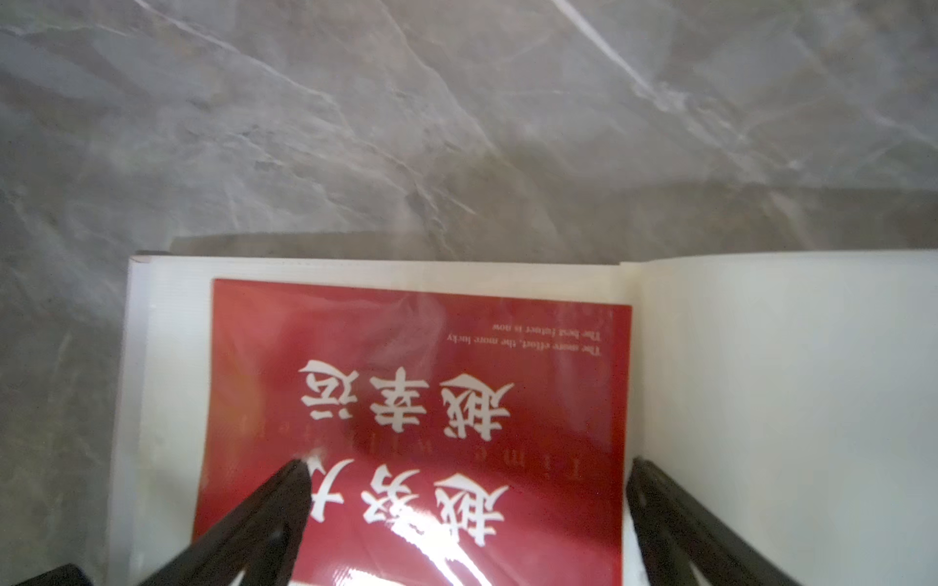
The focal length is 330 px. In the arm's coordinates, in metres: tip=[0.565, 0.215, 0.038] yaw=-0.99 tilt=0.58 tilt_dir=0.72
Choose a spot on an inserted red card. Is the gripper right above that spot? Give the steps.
Inserted red card: pixel (447, 406)
Spot straight below the gripper: (471, 465)
Gap right in the picture ≈ -0.008 m
Gap up in the picture ≈ 0.017 m
Picture right, in the arm's axes = (cos(yaw), sin(yaw)) = (cos(-0.99), sin(-0.99)) = (0.549, -0.836)
Picture up, in the arm's axes = (-sin(yaw), cos(yaw)) = (0.836, 0.549)
Move = gap right × picture right + gap up × picture up = -0.008 × (0.549, -0.836) + 0.017 × (0.836, 0.549) = (0.010, 0.016) m
Target = tip + move = (0.565, 0.215) + (0.010, 0.016) = (0.575, 0.231) m
Length of the move = √(0.010² + 0.016²) = 0.019 m
Lined up (within 0.02 m)? 0.019 < 0.02, so yes
